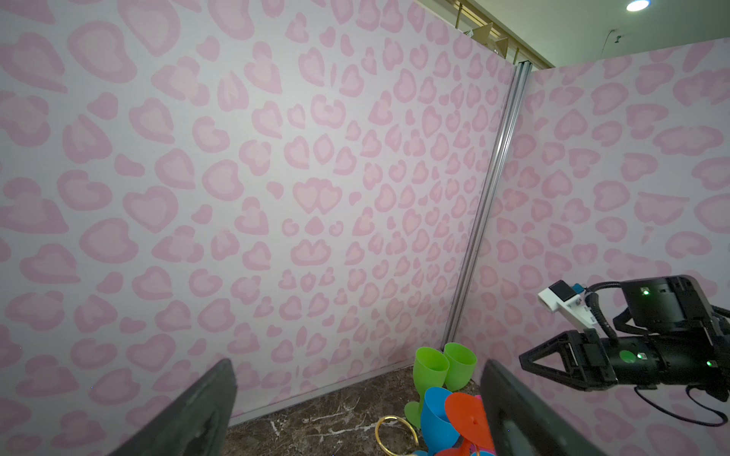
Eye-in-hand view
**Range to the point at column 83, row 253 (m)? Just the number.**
0.405

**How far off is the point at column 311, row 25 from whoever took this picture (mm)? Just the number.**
495

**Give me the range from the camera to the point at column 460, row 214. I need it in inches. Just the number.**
33.6

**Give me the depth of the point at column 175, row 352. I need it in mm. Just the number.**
510

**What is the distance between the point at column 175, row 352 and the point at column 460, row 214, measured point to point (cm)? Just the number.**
83.6

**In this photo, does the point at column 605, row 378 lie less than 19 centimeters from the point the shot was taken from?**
No.

